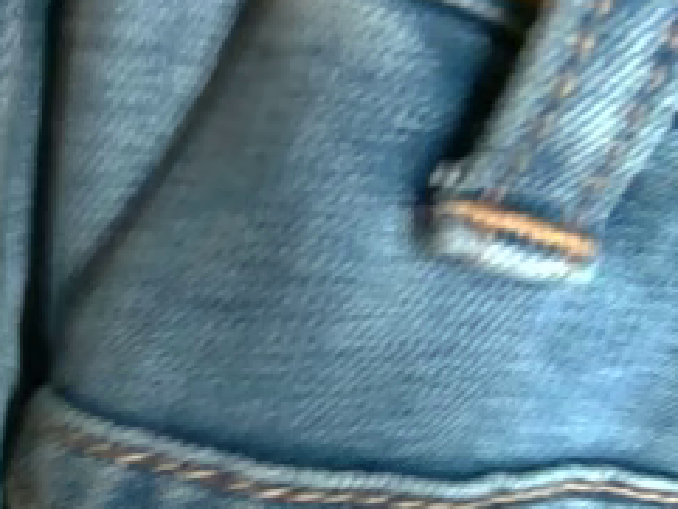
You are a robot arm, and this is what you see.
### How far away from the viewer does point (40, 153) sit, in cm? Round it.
9 cm

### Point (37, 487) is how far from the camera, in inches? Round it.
3 in

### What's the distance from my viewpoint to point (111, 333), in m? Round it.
0.09 m

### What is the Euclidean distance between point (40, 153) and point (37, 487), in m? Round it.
0.03 m

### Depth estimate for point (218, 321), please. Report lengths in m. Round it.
0.09 m

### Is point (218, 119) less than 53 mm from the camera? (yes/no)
no

